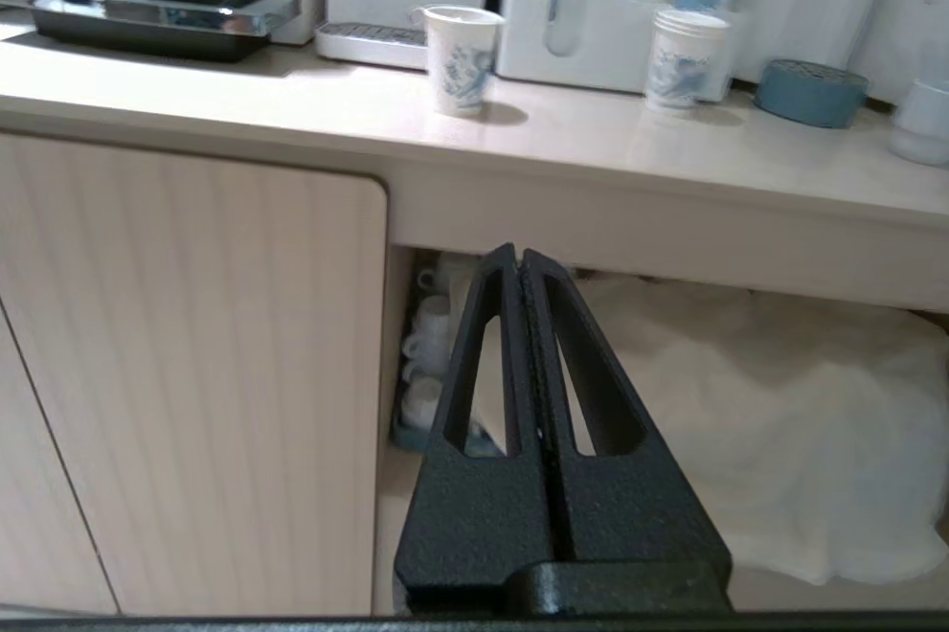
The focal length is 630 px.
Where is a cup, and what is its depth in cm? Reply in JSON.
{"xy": [462, 27], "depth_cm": 56.2}
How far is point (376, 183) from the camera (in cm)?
55.7
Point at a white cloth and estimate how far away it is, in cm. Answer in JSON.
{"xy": [794, 384], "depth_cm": 81.0}
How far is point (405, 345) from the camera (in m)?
0.887
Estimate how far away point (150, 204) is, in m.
0.581
